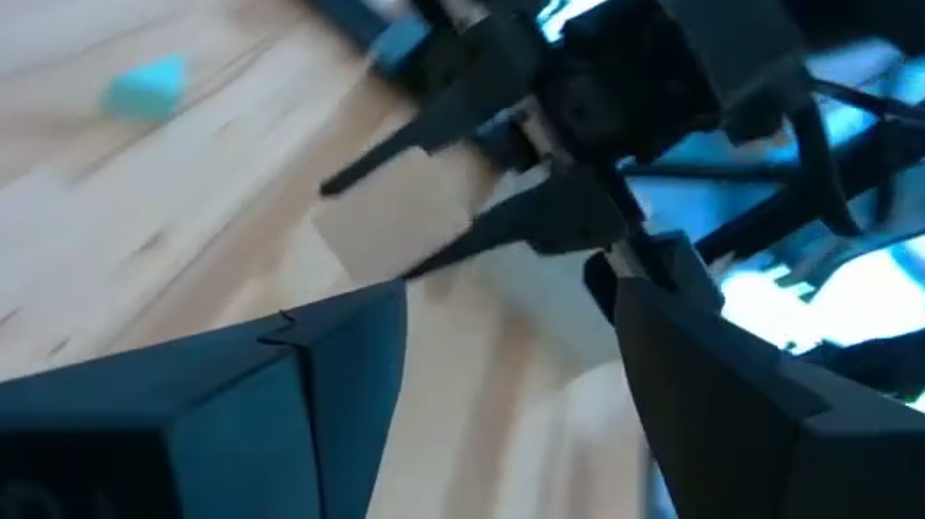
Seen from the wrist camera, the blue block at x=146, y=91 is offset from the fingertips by 22.9cm left.
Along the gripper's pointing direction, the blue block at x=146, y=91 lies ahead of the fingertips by 30.5cm.
